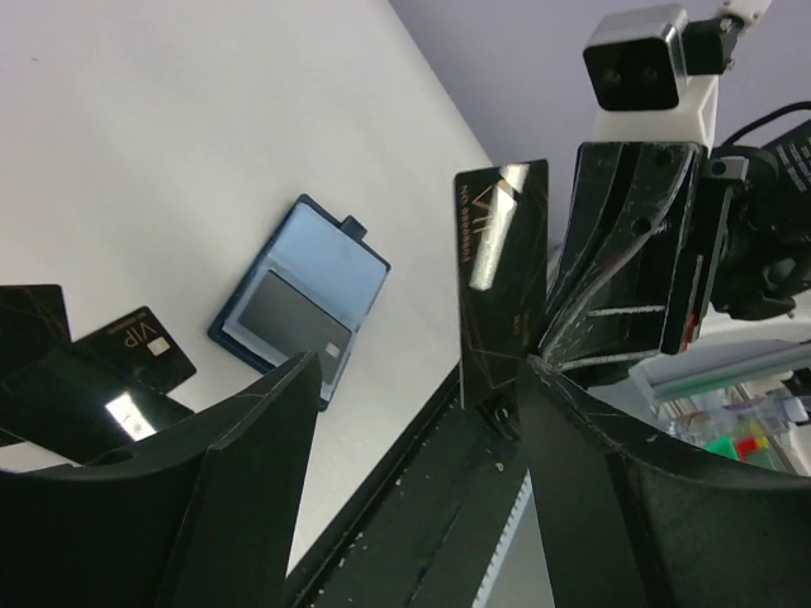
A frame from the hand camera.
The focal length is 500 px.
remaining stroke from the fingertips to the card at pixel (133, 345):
9 centimetres
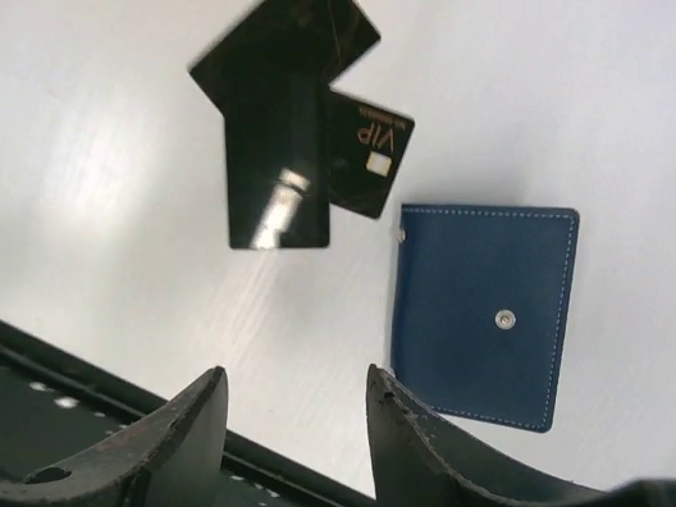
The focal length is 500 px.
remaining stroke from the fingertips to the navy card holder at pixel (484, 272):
8 centimetres
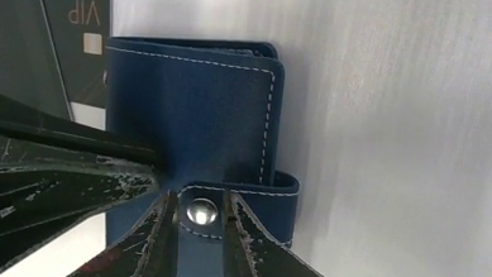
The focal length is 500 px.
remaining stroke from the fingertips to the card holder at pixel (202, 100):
3 centimetres
